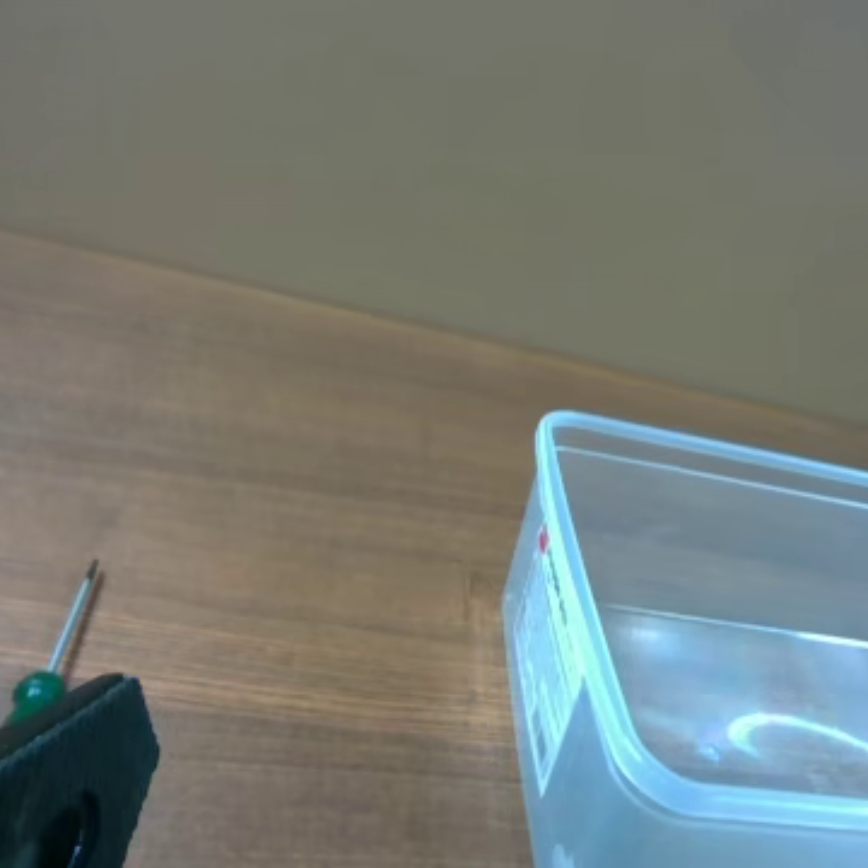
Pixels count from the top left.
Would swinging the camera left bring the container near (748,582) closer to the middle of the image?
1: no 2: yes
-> 1
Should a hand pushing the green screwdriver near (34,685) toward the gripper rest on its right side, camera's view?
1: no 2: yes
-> 1
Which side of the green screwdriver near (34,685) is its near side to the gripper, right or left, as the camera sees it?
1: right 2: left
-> 1
